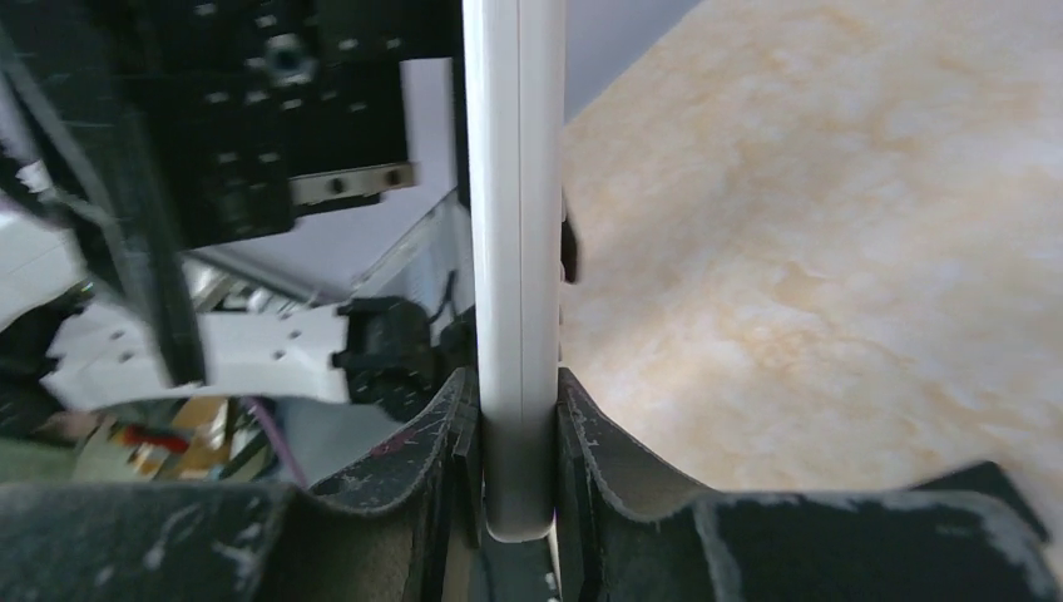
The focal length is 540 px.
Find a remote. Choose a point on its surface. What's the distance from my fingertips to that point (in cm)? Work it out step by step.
Where the fingertips would meet: at (517, 379), depth ≈ 14.9 cm
Remote: at (515, 188), depth ≈ 9.8 cm
Forward = object depth − fingertip depth = 9.8 − 14.9 = -5.1 cm
Right of the fingertips ≈ 0.1 cm
Down from the fingertips ≈ -4.1 cm
Straight-line distance = √(forward² + right² + down²) = √((-5.1)² + 0.1² + (-4.1)²) = 6.5 cm
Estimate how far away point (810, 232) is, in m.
0.362
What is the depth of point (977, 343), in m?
0.277
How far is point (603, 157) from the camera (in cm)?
53.6
